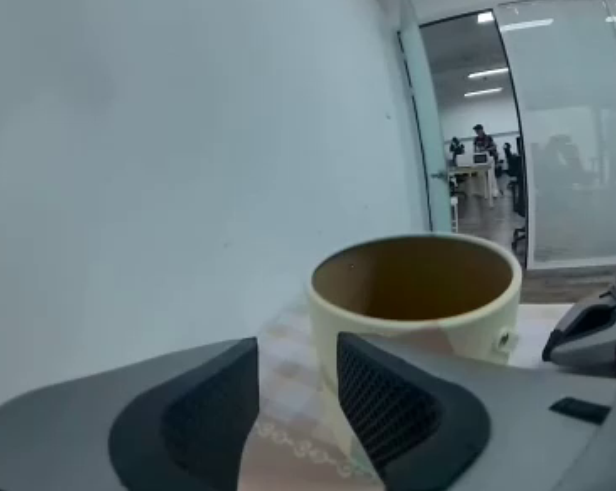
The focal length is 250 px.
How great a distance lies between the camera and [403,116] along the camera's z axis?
166.5 centimetres

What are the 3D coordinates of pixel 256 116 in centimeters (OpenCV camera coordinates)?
(-10.1, -25.1, 44.8)

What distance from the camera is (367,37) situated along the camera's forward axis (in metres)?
1.13

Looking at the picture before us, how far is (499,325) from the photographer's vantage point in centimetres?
13.3

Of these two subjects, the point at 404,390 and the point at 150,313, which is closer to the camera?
the point at 404,390

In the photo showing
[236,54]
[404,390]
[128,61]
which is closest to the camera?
[404,390]

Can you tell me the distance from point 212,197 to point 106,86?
8.47 inches

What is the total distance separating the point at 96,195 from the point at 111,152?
56 mm

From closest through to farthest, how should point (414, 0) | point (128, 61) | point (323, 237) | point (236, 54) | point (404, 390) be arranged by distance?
point (404, 390)
point (128, 61)
point (236, 54)
point (323, 237)
point (414, 0)

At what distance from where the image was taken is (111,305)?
25.3cm

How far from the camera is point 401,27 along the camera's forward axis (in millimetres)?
1600

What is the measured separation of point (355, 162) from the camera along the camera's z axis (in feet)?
2.89

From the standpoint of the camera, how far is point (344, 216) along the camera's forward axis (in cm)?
78.1

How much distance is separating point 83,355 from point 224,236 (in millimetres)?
256

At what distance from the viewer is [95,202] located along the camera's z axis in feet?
0.76

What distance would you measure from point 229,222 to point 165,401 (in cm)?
36.5

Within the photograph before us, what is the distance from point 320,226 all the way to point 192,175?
0.38 m

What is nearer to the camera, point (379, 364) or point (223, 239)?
point (379, 364)

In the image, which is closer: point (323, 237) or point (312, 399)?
point (312, 399)

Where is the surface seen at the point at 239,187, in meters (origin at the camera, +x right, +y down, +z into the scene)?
(-0.119, -0.100, 0.422)

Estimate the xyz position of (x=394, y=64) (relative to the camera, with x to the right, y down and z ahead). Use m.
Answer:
(0.702, -1.410, 1.638)

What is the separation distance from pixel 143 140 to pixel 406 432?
1.214 ft

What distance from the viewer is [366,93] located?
102.4 cm
